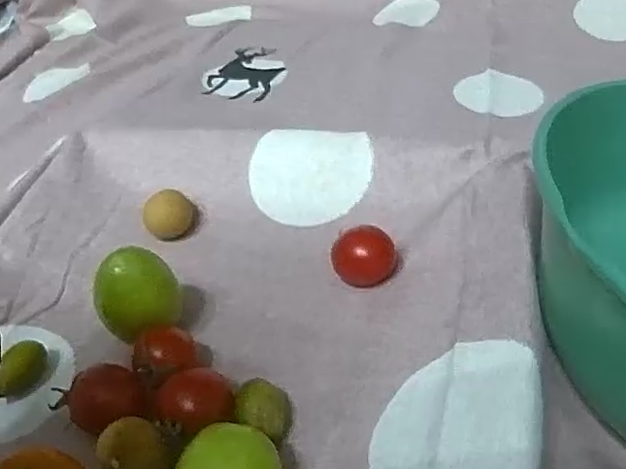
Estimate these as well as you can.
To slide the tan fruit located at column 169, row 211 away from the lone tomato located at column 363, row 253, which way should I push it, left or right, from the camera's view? Left.
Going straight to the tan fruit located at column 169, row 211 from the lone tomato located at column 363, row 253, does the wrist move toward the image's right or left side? Left.
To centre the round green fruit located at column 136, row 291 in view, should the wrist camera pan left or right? Left.
